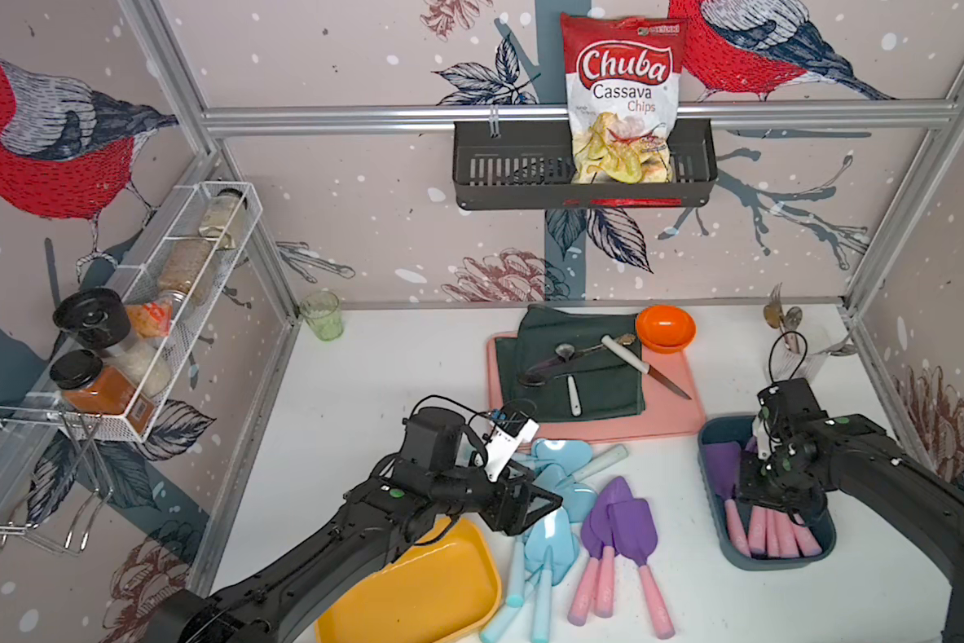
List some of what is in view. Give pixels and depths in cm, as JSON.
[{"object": "dark metal spoon", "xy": [535, 376], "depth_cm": 110.2}, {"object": "dark green cloth", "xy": [552, 345], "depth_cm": 115.6}, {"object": "white handled small spoon", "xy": [574, 396], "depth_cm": 107.1}, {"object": "white handled knife", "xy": [610, 344], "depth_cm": 114.0}, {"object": "pink cutting board", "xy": [674, 405], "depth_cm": 106.7}, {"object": "orange bowl", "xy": [658, 328], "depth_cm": 112.8}]
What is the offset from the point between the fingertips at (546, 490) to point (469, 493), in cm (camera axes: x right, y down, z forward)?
-9.4, -1.8, -9.5
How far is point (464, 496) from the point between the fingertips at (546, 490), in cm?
14.1
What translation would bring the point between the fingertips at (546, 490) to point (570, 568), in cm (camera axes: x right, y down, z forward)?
3.7, 13.0, 6.1
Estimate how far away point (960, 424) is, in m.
0.973
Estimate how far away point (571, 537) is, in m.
0.898
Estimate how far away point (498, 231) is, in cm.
115.3
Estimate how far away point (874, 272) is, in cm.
120.0
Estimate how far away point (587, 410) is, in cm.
105.2
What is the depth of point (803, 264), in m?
1.227
